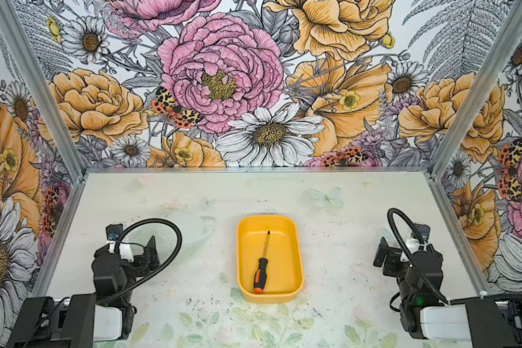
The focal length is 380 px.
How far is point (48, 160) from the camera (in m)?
1.098
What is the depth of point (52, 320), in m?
0.537
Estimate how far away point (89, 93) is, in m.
1.060
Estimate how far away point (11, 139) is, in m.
0.922
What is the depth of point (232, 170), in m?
1.283
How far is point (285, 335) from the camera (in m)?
0.894
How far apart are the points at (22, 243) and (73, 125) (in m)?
0.385
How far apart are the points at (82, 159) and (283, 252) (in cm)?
73.3
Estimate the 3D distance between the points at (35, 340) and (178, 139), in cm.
80.4
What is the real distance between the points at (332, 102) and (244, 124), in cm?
26.6
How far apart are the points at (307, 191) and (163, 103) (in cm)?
51.0
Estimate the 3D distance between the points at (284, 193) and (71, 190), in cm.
70.4
